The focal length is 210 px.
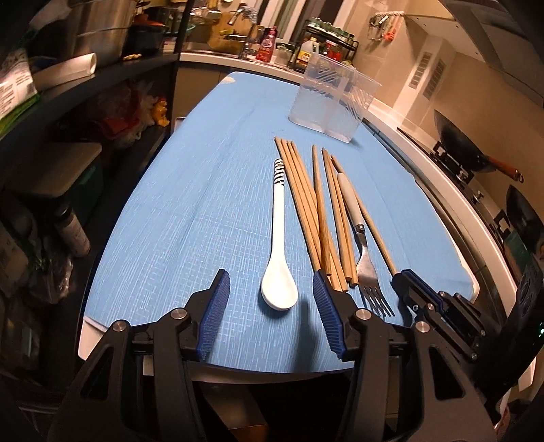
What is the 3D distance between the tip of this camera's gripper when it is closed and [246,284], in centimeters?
1.8

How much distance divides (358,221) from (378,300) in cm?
8.5

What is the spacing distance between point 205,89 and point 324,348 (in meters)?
1.059

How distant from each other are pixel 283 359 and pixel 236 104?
424mm

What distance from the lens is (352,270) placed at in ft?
0.523

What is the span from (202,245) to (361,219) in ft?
0.518

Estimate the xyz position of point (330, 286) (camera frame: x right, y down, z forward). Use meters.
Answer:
(0.028, 0.031, 0.094)

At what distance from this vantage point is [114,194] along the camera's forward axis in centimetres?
50.2

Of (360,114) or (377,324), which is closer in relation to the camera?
(377,324)

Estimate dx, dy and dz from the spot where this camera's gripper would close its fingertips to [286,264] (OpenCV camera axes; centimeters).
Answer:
(1.1, -0.3, 2.0)

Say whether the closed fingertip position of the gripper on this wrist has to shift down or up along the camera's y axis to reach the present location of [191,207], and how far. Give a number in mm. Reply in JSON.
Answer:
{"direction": "up", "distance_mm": 46}

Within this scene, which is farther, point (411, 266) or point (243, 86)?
point (243, 86)

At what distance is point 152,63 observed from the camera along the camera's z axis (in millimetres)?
438

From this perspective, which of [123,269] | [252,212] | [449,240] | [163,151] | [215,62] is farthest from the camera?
[215,62]

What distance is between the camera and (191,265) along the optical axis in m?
0.126

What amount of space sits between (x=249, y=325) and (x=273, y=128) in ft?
1.003

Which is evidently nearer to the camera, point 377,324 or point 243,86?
point 377,324

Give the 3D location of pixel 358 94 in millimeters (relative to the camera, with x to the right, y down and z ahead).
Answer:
(172, -252, 335)

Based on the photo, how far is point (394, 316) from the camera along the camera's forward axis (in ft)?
0.468

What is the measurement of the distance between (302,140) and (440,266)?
289 mm

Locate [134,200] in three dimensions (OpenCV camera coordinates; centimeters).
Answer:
(-11.4, -1.7, 14.5)

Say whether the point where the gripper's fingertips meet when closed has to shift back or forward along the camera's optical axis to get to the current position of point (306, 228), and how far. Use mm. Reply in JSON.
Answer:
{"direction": "forward", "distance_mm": 47}

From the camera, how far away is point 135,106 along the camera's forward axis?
0.549 meters

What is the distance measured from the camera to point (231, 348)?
3.90 inches

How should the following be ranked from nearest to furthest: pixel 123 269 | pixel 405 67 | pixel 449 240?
pixel 123 269, pixel 449 240, pixel 405 67

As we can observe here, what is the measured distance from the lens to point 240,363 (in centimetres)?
9.5

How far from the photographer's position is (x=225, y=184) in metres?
0.191
